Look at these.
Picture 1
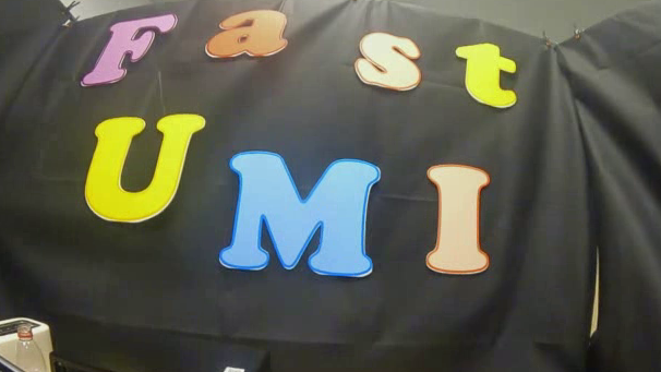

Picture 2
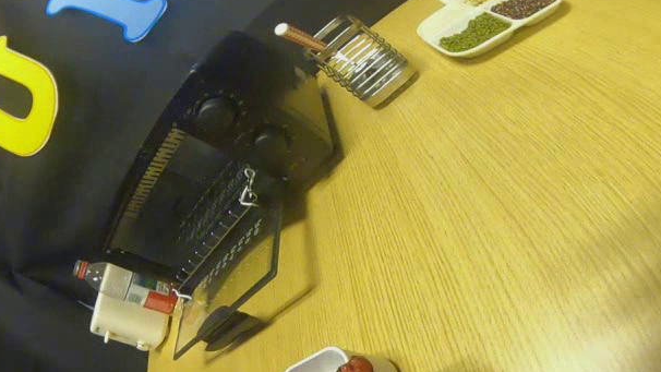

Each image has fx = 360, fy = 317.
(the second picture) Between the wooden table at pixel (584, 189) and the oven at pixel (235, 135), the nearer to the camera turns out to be the wooden table.
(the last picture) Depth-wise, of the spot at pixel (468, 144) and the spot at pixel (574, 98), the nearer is the spot at pixel (574, 98).
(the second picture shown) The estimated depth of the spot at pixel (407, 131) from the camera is 12.3 inches.
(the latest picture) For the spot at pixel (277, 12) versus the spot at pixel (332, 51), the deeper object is the spot at pixel (277, 12).
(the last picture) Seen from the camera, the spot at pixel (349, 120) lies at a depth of 16.6 inches.
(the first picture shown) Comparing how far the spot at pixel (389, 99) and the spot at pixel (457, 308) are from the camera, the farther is the spot at pixel (389, 99).
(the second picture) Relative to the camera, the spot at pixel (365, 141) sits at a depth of 14.3 inches.
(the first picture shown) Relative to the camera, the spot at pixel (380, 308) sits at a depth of 27.3 inches.
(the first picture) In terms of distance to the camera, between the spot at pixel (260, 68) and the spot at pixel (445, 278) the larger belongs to the spot at pixel (260, 68).
